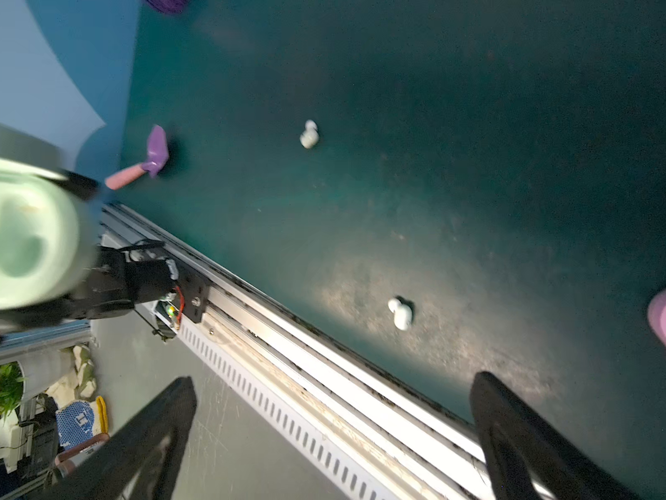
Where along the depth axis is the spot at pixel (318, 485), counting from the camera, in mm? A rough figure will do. 336
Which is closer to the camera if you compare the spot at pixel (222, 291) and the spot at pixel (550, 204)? spot at pixel (550, 204)
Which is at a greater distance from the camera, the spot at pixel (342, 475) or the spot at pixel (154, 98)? spot at pixel (154, 98)
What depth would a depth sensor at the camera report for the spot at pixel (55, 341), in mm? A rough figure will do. 609
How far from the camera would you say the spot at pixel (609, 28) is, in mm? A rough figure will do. 198
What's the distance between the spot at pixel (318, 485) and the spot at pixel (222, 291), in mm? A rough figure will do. 258
